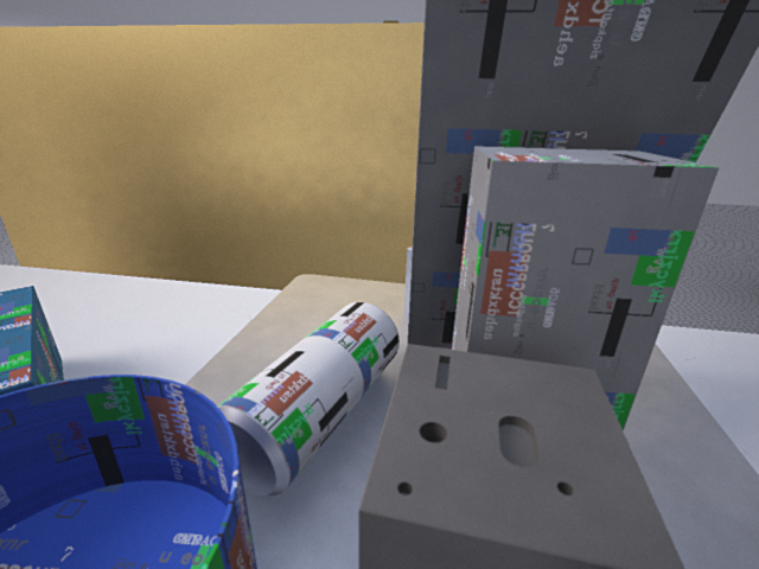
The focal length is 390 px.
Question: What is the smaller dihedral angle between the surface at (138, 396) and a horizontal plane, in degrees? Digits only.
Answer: 90

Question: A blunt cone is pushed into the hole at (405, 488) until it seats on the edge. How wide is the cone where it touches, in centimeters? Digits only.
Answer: 0.5

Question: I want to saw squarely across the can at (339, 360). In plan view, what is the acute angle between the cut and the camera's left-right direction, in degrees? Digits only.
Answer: 26

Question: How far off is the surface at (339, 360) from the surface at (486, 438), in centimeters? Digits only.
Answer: 11.0

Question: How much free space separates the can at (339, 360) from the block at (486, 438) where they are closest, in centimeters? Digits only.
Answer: 3.4

